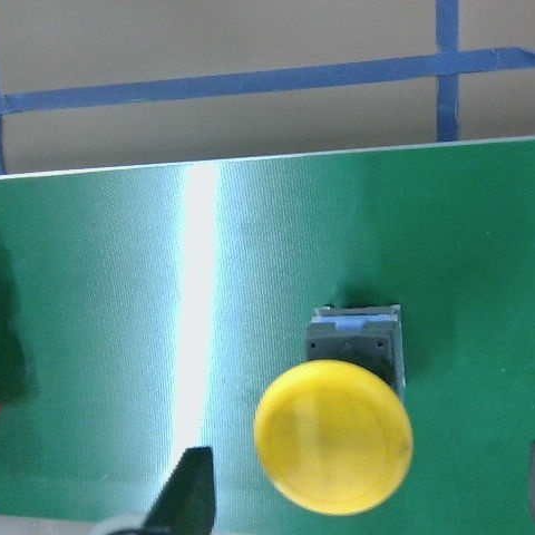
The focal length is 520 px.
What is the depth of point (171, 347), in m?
0.208
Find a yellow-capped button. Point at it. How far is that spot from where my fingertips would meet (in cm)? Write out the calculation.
Where the fingertips would meet: pixel (368, 454), depth ≈ 16.0 cm
Yellow-capped button: pixel (331, 429), depth ≈ 15.1 cm
Ahead = object depth - fingertip depth = 15.1 - 16.0 = -0.9 cm
Right of the fingertips ≈ -1.1 cm
Down from the fingertips ≈ -1.1 cm
Total distance = sqrt(ahead^2 + right^2 + down^2) = sqrt((-0.9)^2 + (-1.1)^2 + (-1.1)^2) = 1.8 cm
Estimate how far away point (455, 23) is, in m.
0.234
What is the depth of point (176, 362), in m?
0.208
